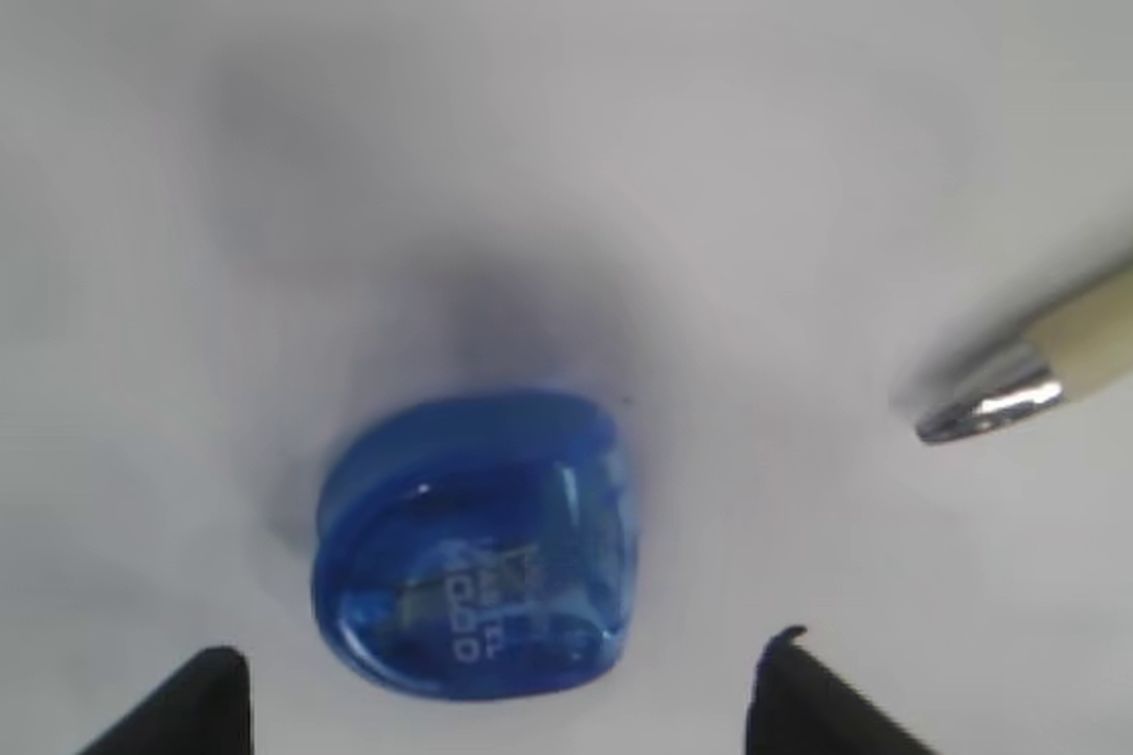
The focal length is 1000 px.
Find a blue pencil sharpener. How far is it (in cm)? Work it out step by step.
Pixel: (483, 538)
Edges: (316, 545), (635, 545)
Size in the image = 635 - 316 = 319 px
Physical size ≈ 3.8 cm
Distance from the camera = focal length * physical size / size in the image = 1000 * 3.8 / 319 = 11.9 cm
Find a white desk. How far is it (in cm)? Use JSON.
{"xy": [78, 245], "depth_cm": 11.4}
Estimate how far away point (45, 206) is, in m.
0.112
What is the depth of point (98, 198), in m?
0.112
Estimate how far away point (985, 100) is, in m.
0.117
